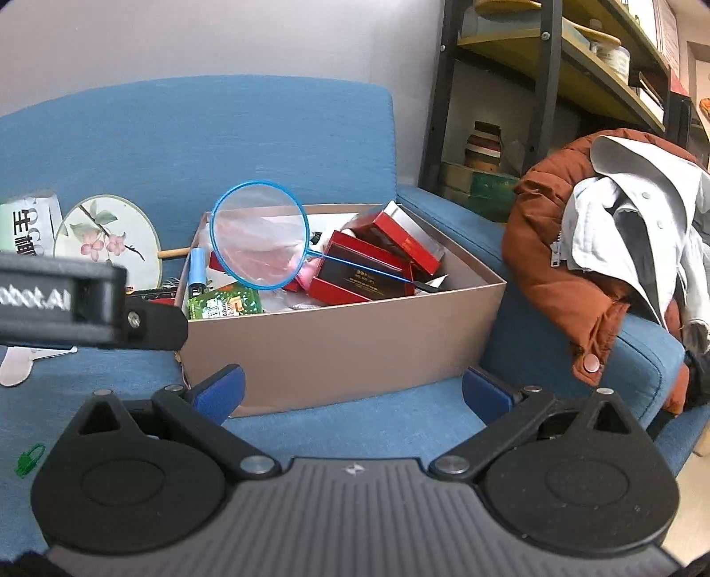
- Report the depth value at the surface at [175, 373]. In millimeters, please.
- 330 millimeters
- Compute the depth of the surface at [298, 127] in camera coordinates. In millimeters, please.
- 470 millimeters
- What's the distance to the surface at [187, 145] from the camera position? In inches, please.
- 16.1 inches
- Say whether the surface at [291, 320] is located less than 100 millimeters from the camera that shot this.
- no
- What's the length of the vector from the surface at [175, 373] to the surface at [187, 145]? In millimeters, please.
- 322 millimeters
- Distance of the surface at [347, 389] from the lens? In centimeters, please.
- 30.9 centimeters
